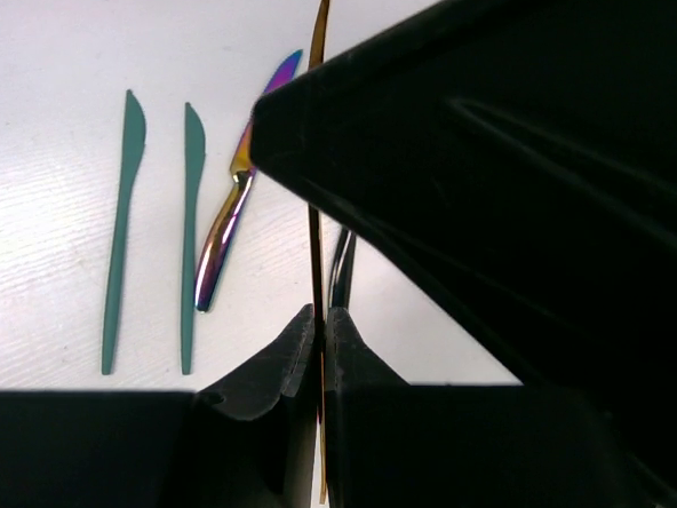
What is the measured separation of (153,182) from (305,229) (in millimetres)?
111

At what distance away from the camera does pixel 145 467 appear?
1.19 inches

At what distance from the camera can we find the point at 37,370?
0.872 ft

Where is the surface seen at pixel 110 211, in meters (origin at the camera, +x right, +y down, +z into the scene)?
(-0.148, -0.028, 0.291)

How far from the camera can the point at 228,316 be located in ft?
1.02

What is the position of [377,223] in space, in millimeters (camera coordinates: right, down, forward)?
(6, -4, 65)

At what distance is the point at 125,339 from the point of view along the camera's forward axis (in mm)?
285

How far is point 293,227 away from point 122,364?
5.81 inches

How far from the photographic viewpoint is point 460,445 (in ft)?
0.10

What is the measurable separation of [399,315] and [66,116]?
27.3cm

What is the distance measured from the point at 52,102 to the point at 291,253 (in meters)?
0.18

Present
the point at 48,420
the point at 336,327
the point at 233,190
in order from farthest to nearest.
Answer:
1. the point at 233,190
2. the point at 336,327
3. the point at 48,420

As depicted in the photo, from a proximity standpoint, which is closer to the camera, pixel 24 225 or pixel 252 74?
pixel 24 225

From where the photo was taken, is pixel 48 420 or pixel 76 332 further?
pixel 76 332

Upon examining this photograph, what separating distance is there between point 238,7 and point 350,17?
93 mm

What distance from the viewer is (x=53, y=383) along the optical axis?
26.8 centimetres

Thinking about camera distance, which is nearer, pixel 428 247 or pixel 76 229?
pixel 428 247

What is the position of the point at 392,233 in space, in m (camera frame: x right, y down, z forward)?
(0.008, -0.003, 0.064)

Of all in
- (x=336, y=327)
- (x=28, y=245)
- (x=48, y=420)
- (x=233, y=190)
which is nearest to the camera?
(x=48, y=420)

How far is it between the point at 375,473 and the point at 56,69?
34.5cm

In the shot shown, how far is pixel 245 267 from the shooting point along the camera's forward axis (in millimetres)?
319

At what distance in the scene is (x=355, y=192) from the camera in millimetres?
67

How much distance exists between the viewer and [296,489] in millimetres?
71
